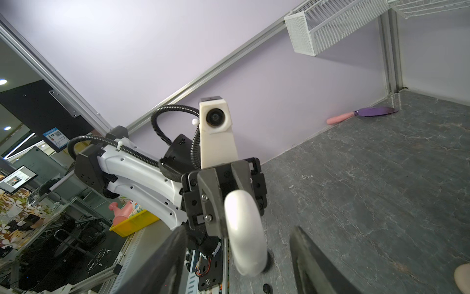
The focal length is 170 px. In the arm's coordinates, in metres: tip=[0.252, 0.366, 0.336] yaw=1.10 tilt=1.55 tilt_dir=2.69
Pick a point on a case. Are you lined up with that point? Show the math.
Case: pixel (245, 229)
Going straight down, the gripper lands at: (243, 243)
Gap right in the picture ~ 0.004 m
Gap up in the picture ~ 0.006 m
Picture right, in the arm's axes = (cos(yaw), sin(yaw)) = (cos(1.10), sin(1.10)) = (0.454, 0.891)
Picture up, in the arm's axes = (-sin(yaw), cos(yaw)) = (-0.891, 0.454)
Move = gap right * picture right + gap up * picture up = 0.004 * (0.454, 0.891) + 0.006 * (-0.891, 0.454) = (-0.004, 0.006) m
Target = tip + move = (0.252, 0.366) + (-0.004, 0.006) = (0.248, 0.372) m
Distance to move = sqrt((-0.004)**2 + 0.006**2) = 0.007 m
Lined up (within 0.02 m)? 0.007 < 0.02, so yes
